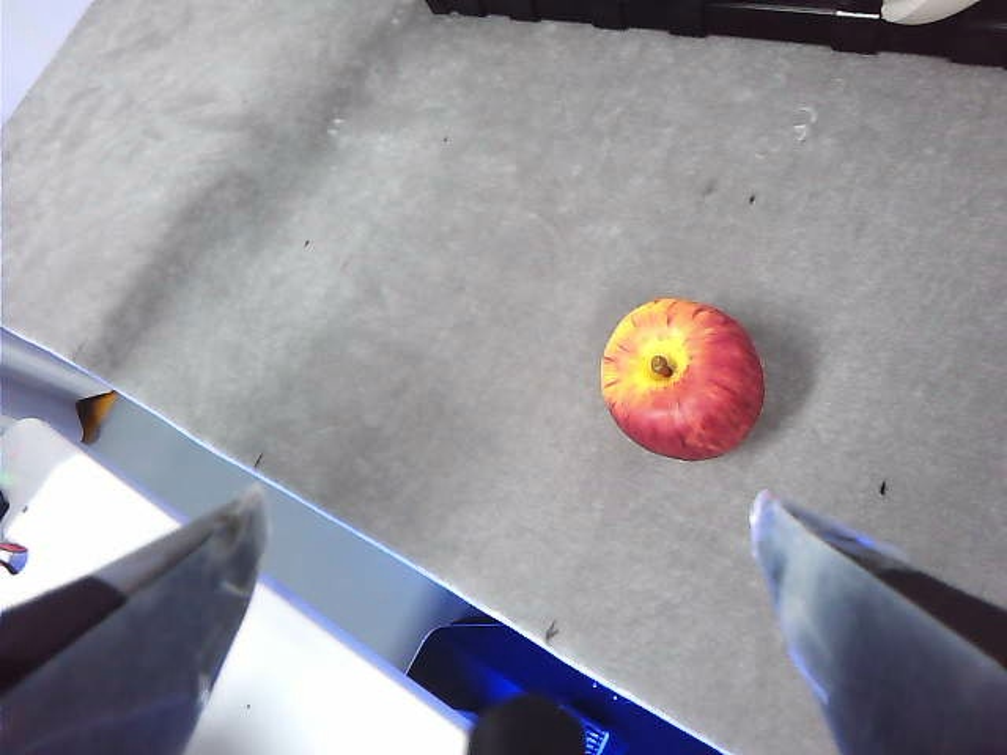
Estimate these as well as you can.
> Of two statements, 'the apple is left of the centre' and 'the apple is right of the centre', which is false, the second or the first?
The first.
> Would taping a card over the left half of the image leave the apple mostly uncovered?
Yes.
